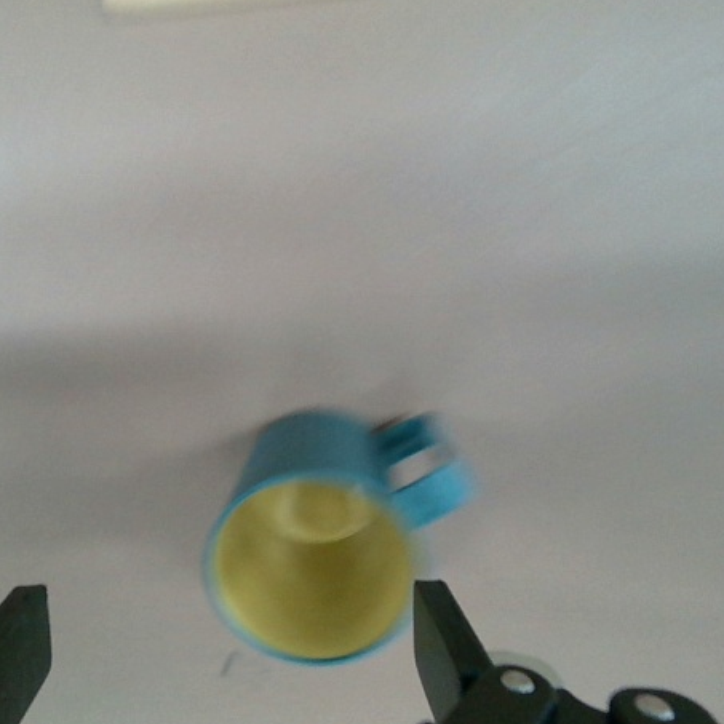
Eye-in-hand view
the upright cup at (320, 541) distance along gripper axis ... 14.9 centimetres
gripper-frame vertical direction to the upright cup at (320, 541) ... Down
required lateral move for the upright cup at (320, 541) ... Right
